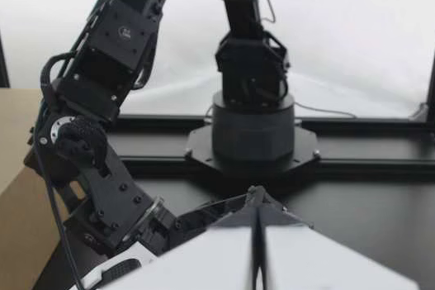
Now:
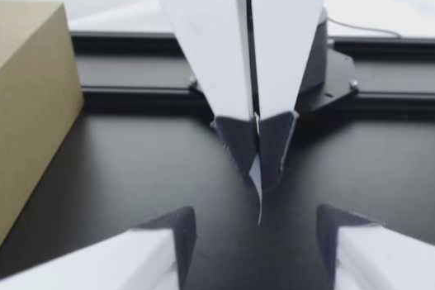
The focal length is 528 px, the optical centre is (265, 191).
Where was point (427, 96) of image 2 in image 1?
[374, 161]
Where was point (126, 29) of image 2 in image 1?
[131, 111]
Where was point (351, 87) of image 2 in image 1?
[314, 155]
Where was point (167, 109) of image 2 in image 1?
[168, 173]
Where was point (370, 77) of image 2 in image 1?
[330, 148]
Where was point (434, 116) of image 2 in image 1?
[380, 177]
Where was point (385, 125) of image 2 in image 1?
[341, 184]
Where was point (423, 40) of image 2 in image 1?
[373, 119]
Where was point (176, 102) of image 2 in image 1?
[174, 167]
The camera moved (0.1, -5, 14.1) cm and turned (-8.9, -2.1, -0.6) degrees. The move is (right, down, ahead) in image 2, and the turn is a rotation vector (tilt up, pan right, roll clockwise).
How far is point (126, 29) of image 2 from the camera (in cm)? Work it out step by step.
Same point in image 1: (131, 111)
Lens distortion: small
With the camera's turn undone = (131, 111) rotated by (8.9, 2.1, 0.6) degrees = (148, 24)
Parallax in x = 148 - 126 = 22 px
Pixels from centre = 148 - 265 = -117 px
Depth = (focal length * move right - pixels from centre * move ahead) / parallax = (528 * 0.1 - (-117) * 14.1) / 22 = (52.8 - (-1649.7)) / 22 = 1702.5 / 22 = 77.4 cm
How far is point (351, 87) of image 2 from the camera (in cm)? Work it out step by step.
Same point in image 1: (314, 155)
Lens distortion: small
With the camera's turn undone = (314, 155) rotated by (8.9, 2.1, 0.6) degrees = (336, 71)
Parallax in y = 71 - 87 = -16 px
Pixels from centre = 71 - 191 = -120 px
Depth = (focal length * move down - pixels from centre * move ahead) / parallax = (528 * (-5) - (-120) * 14.1) / (-16) = (-2640 - (-1692)) / (-16) = -948 / (-16) = 59.2 cm
